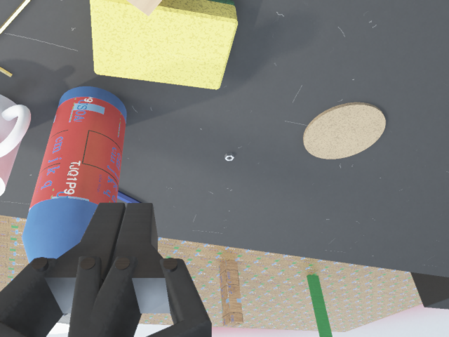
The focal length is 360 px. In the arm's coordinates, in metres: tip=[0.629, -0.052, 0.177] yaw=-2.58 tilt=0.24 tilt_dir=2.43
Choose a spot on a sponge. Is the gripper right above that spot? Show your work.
Sponge: at (164, 41)
Where the gripper would land: (149, 4)
Gap right in the image ≈ 0.005 m
Gap up in the image ≈ -0.040 m
Image right, in the arm's axes = (cos(yaw), sin(yaw)) = (cos(-2.58), sin(-2.58)) = (-0.846, -0.533)
Image up, in the arm's axes = (-sin(yaw), cos(yaw)) = (0.533, -0.846)
Move = gap right × image right + gap up × image up = 0.005 × (-0.846, -0.533) + (-0.040) × (0.533, -0.846) = (-0.026, 0.031) m
Goal = tip + move = (0.629, -0.052) + (-0.026, 0.031) = (0.603, -0.021) m
Length of the move = √((-0.026)² + 0.031²) = 0.040 m
Lined up (within 0.02 m)? 0.040 ≥ 0.02, so no
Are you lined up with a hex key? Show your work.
Hex key: at (8, 24)
Where the gripper would land: (149, 4)
Gap right in the image ≈ -0.120 m
Gap up in the image ≈ -0.039 m
Image right, in the arm's axes = (cos(yaw), sin(yaw)) = (cos(-2.58), sin(-2.58)) = (-0.846, -0.533)
Image up, in the arm's axes = (-sin(yaw), cos(yaw)) = (0.533, -0.846)
Move = gap right × image right + gap up × image up = -0.120 × (-0.846, -0.533) + (-0.039) × (0.533, -0.846) = (0.081, 0.097) m
Goal = tip + move = (0.629, -0.052) + (0.081, 0.097) = (0.710, 0.045) m
Length of the move = √(0.081² + 0.097²) = 0.126 m
Lined up (within 0.02 m)? 0.126 ≥ 0.02, so no
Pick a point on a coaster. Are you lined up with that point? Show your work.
Coaster: at (344, 130)
Where the gripper would land: (149, 4)
Gap right in the image ≈ 0.199 m
Gap up in the image ≈ -0.185 m
Image right, in the arm's axes = (cos(yaw), sin(yaw)) = (cos(-2.58), sin(-2.58)) = (-0.846, -0.533)
Image up, in the arm's axes = (-sin(yaw), cos(yaw)) = (0.533, -0.846)
Move = gap right × image right + gap up × image up = 0.199 × (-0.846, -0.533) + (-0.185) × (0.533, -0.846) = (-0.267, 0.050) m
Goal = tip + move = (0.629, -0.052) + (-0.267, 0.050) = (0.362, -0.002) m
Length of the move = √((-0.267)² + 0.050²) = 0.272 m
Lined up (within 0.02 m)? 0.272 ≥ 0.02, so no
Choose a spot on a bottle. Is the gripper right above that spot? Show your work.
Bottle: at (75, 174)
Where the gripper would land: (149, 4)
Gap right in the image ≈ -0.072 m
Gap up in the image ≈ -0.108 m
Image right, in the arm's axes = (cos(yaw), sin(yaw)) = (cos(-2.58), sin(-2.58)) = (-0.846, -0.533)
Image up, in the arm's axes = (-sin(yaw), cos(yaw)) = (0.533, -0.846)
Move = gap right × image right + gap up × image up = -0.072 × (-0.846, -0.533) + (-0.108) × (0.533, -0.846) = (0.003, 0.130) m
Goal = tip + move = (0.629, -0.052) + (0.003, 0.130) = (0.632, 0.078) m
Length of the move = √(0.003² + 0.130²) = 0.130 m
Lined up (within 0.02 m)? 0.130 ≥ 0.02, so no
